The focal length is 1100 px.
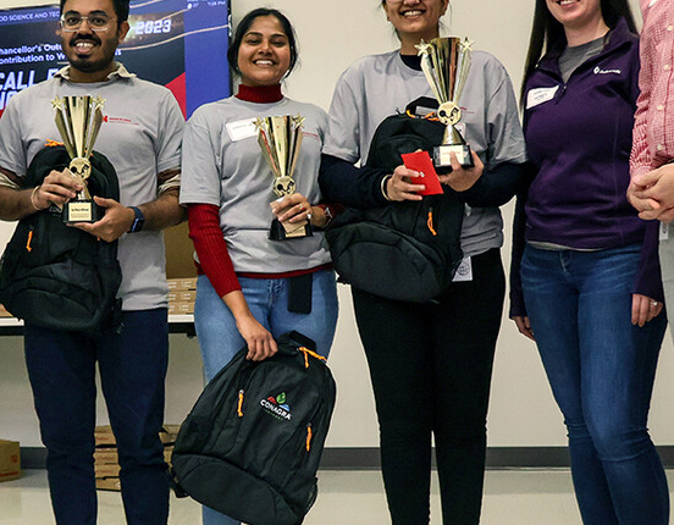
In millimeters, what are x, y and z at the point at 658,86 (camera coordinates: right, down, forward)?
(643, -355, 2304)

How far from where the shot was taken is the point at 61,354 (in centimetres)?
268

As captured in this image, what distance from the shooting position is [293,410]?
2.54m

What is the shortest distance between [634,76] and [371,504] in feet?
7.61

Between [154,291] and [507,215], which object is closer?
[154,291]

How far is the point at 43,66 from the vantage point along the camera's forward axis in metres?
5.29

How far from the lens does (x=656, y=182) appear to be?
2.20 metres

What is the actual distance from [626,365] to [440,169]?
0.62 m

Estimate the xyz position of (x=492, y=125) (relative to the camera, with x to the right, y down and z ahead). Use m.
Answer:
(0.38, -0.34, 2.78)

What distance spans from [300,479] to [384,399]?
37 cm

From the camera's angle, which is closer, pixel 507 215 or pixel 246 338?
pixel 246 338

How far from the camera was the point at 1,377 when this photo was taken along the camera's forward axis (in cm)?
545

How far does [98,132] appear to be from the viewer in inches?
105

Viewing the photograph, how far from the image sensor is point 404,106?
9.04 feet

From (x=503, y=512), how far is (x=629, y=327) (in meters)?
1.82

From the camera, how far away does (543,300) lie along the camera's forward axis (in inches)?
106

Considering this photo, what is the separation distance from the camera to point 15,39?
534 centimetres

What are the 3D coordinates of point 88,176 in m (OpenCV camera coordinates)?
(-0.60, -0.21, 2.61)

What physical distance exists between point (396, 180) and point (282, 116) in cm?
32

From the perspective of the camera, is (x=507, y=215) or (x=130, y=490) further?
(x=507, y=215)

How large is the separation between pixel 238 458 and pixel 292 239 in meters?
0.56
